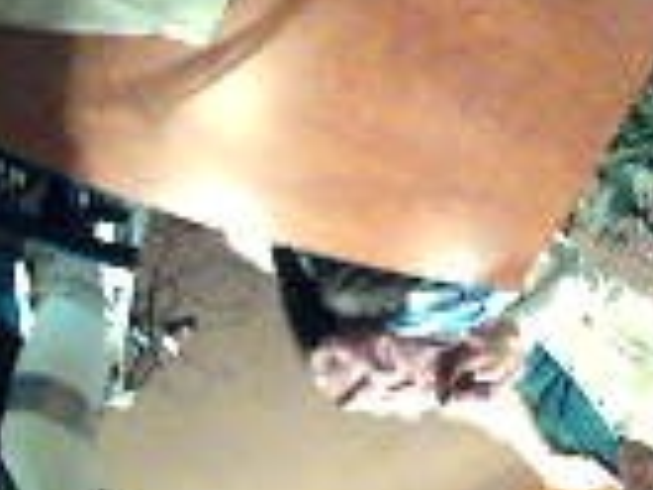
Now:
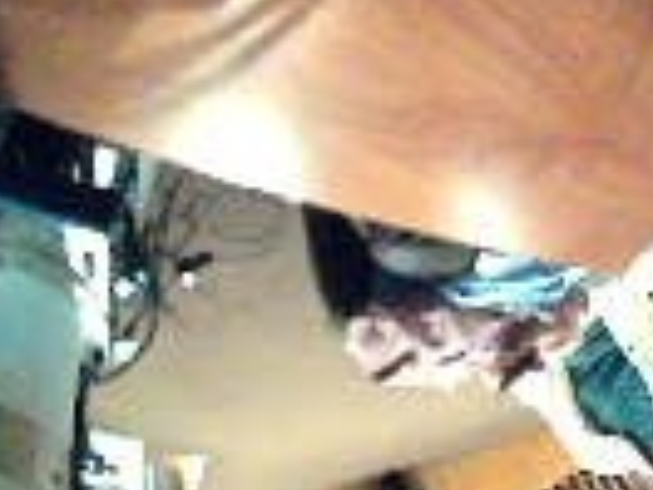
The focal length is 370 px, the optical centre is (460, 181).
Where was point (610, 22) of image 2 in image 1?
[427, 116]
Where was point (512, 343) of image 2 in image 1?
[448, 366]
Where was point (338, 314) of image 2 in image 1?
[305, 354]
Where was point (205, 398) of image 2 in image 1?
[197, 470]
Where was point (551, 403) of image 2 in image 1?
[514, 431]
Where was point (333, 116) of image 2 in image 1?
[269, 189]
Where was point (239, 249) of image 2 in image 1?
[221, 316]
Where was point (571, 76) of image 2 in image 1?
[408, 152]
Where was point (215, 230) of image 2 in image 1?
[198, 297]
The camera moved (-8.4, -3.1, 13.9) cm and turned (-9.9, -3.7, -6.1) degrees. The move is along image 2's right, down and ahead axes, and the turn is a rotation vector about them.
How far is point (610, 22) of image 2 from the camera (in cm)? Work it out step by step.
In image 1: (427, 116)
Lens distortion: too large to triangulate
Estimated depth ≈ 18.8 cm
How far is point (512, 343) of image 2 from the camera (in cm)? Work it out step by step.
In image 1: (448, 366)
Lens distortion: too large to triangulate
Estimated depth ≈ 56.1 cm
